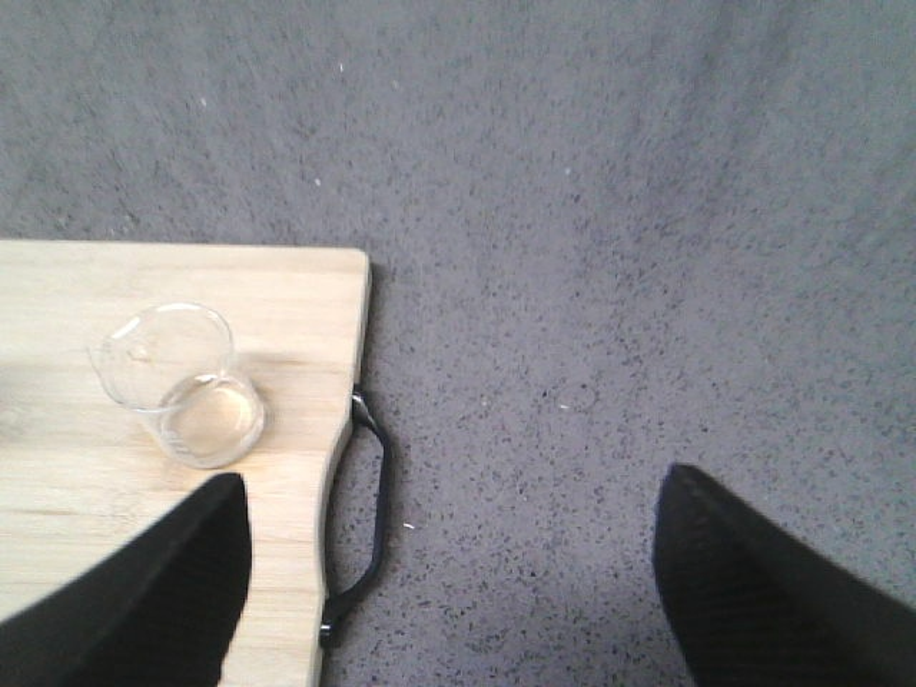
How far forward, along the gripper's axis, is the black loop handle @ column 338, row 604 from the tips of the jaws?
about 125 mm
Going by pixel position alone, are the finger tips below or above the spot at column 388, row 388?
below
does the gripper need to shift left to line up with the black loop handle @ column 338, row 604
yes
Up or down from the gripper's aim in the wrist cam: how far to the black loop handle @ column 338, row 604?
130 mm down
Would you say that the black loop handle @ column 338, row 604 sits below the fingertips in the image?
yes
